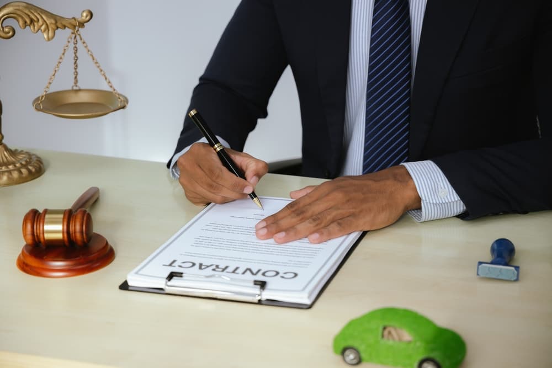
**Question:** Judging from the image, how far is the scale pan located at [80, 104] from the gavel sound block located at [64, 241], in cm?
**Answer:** 37.8cm

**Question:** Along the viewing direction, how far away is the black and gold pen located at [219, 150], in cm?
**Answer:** 120.3cm

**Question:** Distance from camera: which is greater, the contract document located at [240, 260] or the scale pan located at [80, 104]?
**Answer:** the scale pan

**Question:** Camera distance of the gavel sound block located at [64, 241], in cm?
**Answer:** 103.0cm

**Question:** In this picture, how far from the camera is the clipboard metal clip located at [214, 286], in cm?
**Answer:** 96.8cm

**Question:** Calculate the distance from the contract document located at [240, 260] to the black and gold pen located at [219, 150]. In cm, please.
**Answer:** 21.8cm

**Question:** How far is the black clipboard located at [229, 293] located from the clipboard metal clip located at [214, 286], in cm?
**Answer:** 1.8cm

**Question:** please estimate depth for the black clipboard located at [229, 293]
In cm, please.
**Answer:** 96.1cm

